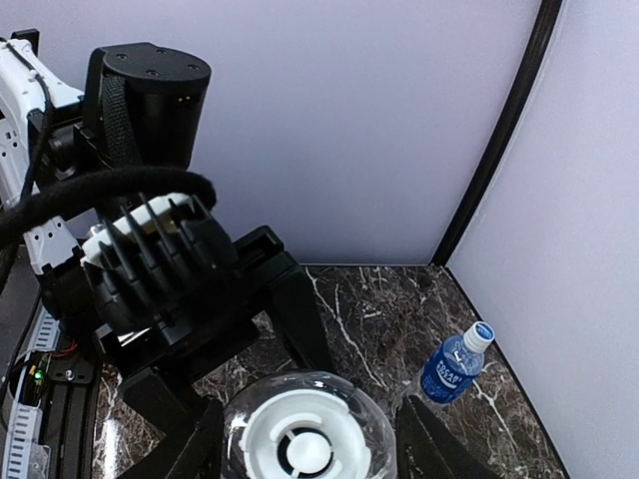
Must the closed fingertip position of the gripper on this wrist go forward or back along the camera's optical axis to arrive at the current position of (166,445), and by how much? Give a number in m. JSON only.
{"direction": "back", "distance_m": 0.031}

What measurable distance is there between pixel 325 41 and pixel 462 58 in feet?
0.864

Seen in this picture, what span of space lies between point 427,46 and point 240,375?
24.09 inches

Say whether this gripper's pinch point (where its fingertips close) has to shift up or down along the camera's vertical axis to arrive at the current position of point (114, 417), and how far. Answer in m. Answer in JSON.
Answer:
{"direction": "down", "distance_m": 0.179}

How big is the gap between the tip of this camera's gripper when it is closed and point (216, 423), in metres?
0.028

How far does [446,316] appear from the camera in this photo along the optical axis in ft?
2.132

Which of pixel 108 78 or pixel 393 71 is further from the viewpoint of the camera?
pixel 393 71

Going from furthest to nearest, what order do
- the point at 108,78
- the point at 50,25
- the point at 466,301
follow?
the point at 466,301 > the point at 50,25 > the point at 108,78

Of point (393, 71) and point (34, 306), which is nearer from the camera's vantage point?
point (34, 306)

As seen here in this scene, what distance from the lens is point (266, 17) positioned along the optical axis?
428mm

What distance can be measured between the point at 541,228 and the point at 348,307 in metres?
0.404

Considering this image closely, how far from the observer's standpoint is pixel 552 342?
501mm

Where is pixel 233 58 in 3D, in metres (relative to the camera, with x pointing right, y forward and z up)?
(-0.115, 0.457, 0.274)

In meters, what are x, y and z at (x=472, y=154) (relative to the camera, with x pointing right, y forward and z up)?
(0.351, 0.664, 0.185)

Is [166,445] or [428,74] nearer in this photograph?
[166,445]

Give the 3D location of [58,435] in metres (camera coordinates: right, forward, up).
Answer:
(-0.320, 0.303, -0.249)

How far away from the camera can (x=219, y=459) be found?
8.2cm

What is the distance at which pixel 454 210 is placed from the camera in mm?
753

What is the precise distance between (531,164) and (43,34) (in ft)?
2.934

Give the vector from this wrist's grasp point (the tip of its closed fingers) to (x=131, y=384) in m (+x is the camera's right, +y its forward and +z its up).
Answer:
(-0.073, 0.025, -0.007)

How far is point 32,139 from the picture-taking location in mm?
180

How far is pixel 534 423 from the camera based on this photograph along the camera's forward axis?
0.464 metres

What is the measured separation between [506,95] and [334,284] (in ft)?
1.757

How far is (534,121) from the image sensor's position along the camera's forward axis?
0.557 m

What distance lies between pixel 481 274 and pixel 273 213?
0.478 m

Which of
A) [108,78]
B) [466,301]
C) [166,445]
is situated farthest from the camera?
[466,301]

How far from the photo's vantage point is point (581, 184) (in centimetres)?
46.3
